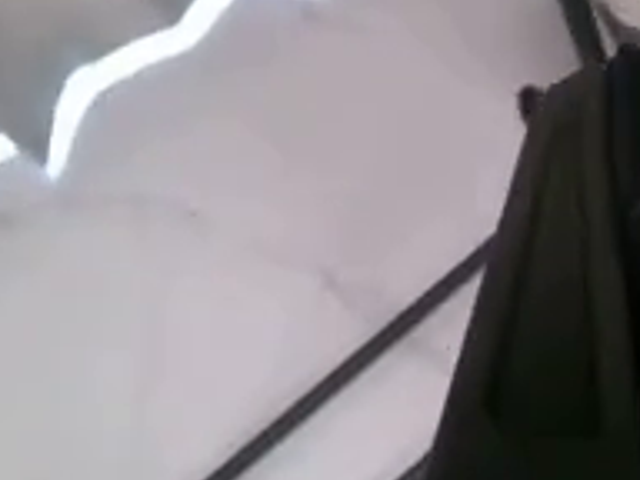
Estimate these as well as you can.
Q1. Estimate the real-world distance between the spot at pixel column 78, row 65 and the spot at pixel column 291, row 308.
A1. roughly 44.8 cm

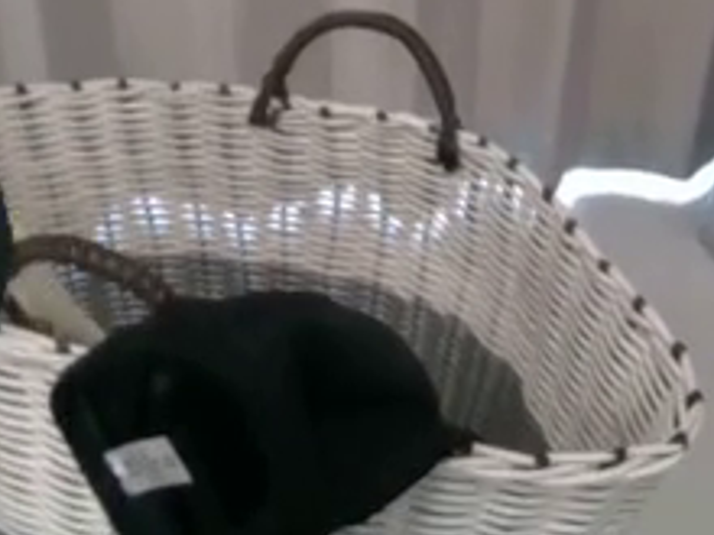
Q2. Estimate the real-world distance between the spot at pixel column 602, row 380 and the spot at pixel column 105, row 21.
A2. roughly 85.0 cm

